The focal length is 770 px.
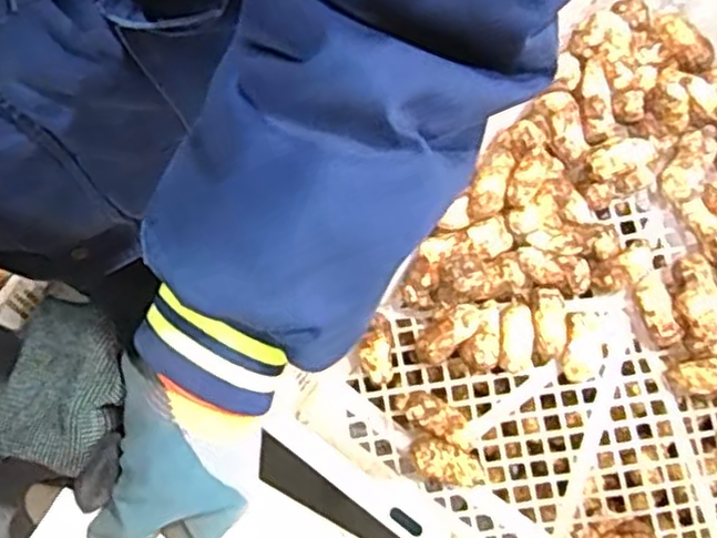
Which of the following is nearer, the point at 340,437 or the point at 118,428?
the point at 118,428

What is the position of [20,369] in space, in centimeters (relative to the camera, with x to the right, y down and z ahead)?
(-15.2, 4.5, 33.5)

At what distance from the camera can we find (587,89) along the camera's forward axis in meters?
0.597

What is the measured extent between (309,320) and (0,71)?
0.172m

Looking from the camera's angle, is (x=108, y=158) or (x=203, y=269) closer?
(x=203, y=269)

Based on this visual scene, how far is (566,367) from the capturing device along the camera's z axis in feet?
1.787

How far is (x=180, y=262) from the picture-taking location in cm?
28.6

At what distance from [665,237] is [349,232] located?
39.4cm

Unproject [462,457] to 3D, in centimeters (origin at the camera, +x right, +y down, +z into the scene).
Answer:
(7.0, 12.7, 52.1)

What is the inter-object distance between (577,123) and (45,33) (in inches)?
15.76

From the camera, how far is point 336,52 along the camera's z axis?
0.271m

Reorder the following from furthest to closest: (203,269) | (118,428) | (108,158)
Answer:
(108,158), (118,428), (203,269)

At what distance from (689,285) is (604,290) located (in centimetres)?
5.6

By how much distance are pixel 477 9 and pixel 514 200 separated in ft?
0.998

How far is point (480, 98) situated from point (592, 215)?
0.322 metres

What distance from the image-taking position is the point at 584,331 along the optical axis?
21.45 inches

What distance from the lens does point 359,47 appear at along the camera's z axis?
10.63 inches

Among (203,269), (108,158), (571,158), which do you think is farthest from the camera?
(571,158)

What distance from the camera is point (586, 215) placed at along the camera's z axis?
0.587 meters

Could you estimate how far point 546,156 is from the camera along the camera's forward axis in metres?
0.582

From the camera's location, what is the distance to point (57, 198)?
1.381ft

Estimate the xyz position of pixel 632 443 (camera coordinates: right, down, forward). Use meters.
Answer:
(0.188, 0.120, 0.544)

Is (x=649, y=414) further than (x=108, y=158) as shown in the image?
Yes
